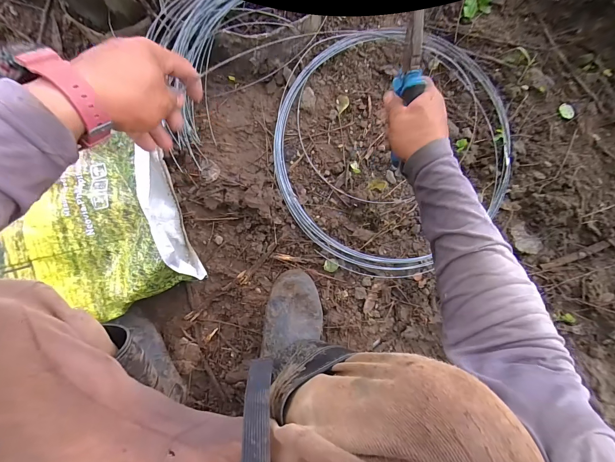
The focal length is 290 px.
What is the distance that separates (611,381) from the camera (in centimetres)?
56.9

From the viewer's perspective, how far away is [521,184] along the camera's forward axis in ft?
1.90

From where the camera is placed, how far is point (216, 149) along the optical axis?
0.57 m

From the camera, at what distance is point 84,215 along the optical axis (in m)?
0.50

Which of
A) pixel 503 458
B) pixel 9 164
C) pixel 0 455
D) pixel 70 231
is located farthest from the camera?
pixel 70 231

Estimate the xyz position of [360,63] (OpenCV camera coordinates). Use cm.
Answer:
(10.9, -34.5, 59.4)

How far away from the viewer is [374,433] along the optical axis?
19.9cm

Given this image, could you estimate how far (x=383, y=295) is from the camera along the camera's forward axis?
592 mm

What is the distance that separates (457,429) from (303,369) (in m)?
0.21

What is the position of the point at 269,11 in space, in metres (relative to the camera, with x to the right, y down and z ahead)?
(-0.067, -0.391, 0.514)

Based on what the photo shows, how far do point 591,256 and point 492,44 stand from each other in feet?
1.52

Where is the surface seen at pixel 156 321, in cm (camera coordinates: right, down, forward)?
(-30.2, 18.2, 57.8)

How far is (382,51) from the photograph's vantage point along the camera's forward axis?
1.959ft

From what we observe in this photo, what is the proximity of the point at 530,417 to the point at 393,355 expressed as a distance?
0.328ft

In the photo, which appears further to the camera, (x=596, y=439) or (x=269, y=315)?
(x=269, y=315)

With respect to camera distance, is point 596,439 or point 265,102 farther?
point 265,102

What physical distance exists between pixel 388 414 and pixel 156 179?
1.714ft

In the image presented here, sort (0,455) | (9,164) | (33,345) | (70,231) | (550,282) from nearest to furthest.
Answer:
1. (9,164)
2. (0,455)
3. (33,345)
4. (70,231)
5. (550,282)

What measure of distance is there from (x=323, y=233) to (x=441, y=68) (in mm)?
431

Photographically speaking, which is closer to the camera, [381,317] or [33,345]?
[33,345]

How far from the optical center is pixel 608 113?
57.2cm

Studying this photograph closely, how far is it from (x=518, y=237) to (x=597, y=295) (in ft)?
0.60

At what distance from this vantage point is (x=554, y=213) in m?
0.55
